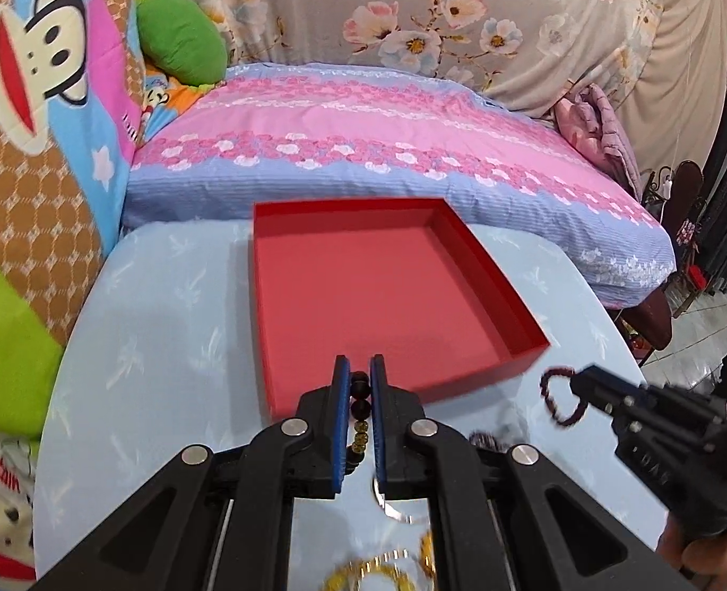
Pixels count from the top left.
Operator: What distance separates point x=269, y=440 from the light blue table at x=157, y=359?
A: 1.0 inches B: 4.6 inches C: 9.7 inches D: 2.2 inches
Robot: C
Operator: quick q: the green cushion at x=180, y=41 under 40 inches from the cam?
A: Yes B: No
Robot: A
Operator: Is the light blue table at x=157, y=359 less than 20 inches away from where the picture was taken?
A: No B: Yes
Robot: B
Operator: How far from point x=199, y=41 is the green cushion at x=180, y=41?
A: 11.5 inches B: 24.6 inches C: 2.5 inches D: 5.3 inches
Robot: C
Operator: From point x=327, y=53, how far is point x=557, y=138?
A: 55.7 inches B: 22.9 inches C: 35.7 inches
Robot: C
